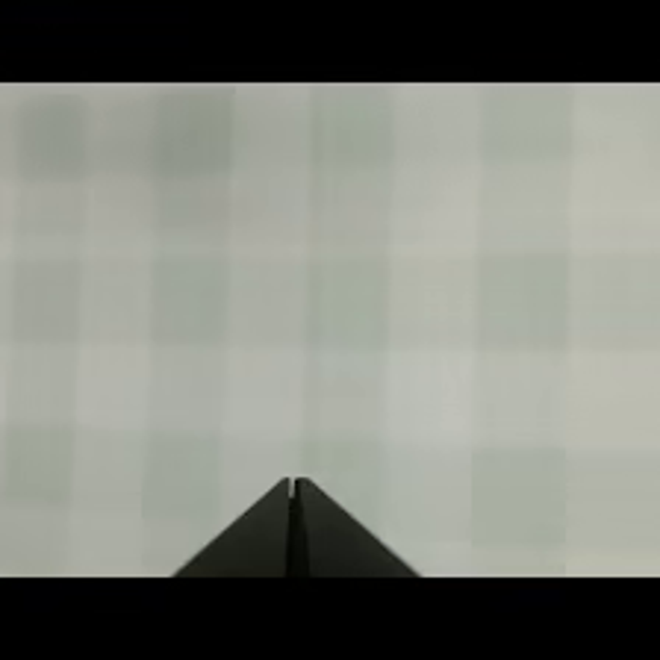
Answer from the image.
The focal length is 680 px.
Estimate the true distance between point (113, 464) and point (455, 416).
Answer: 17.1 centimetres.
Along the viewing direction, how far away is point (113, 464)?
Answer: 34.4 centimetres.
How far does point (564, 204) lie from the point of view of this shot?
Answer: 30.1 centimetres.
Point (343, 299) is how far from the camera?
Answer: 32.1 centimetres.
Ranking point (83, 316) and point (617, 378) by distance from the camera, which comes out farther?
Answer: Point (83, 316).
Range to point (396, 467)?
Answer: 31.1 centimetres.
